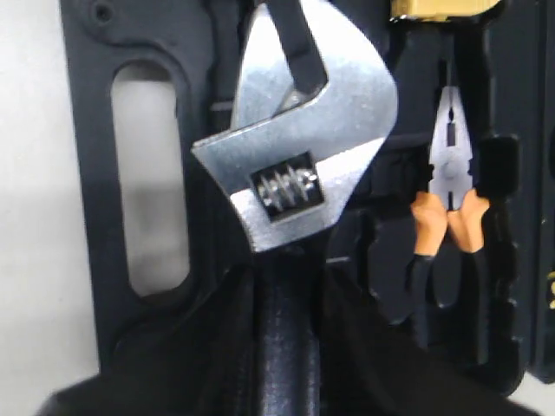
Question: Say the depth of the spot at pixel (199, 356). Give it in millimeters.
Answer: roughly 71 mm

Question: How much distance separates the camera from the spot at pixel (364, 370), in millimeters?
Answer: roughly 68 mm

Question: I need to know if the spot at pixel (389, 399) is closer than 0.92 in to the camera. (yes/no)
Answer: no

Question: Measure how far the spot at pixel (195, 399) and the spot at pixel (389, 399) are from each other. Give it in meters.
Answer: roughly 0.026 m

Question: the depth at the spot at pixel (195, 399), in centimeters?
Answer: roughly 5.6 cm

